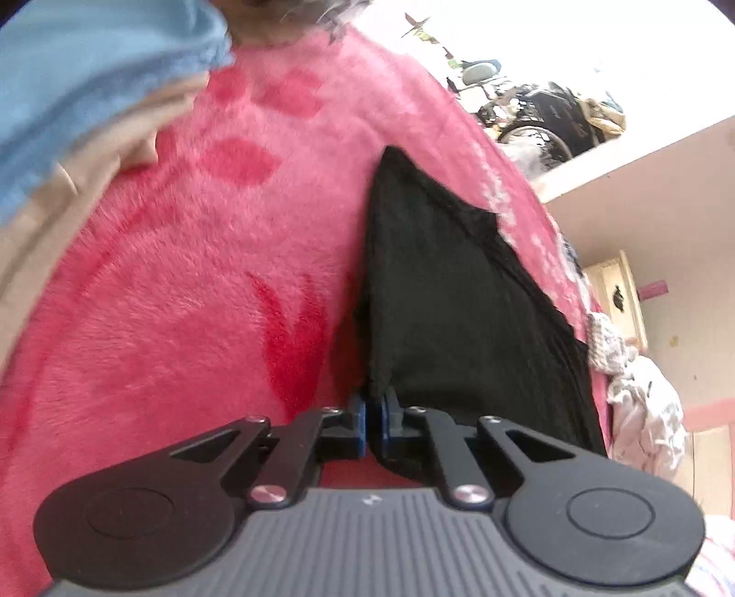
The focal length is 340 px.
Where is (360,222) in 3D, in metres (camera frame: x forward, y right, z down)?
(0.241, -0.007, -0.067)

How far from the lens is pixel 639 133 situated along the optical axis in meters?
1.145

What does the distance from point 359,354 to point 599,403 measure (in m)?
0.591

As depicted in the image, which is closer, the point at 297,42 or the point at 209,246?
the point at 209,246

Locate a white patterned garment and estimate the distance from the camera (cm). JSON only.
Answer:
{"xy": [643, 404], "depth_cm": 56.3}

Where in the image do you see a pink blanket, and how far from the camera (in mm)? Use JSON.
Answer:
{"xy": [184, 299], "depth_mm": 147}

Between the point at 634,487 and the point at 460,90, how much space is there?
7.388 ft

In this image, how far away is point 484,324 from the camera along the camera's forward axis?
27.9 cm

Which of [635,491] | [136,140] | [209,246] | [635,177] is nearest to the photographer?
[635,491]

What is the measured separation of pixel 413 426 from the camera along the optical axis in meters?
0.098

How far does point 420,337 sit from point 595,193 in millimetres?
1621

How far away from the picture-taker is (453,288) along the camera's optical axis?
0.877ft

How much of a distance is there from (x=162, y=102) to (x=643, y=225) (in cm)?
187.5

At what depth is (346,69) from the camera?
0.289 metres

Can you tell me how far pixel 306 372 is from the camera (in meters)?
0.180

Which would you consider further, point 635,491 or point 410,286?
point 410,286

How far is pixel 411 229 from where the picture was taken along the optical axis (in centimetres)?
26.1

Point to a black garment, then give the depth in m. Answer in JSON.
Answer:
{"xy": [460, 294], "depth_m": 0.269}

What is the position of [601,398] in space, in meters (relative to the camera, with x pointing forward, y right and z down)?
(0.570, 0.468, 0.167)

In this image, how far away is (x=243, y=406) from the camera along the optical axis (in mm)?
152
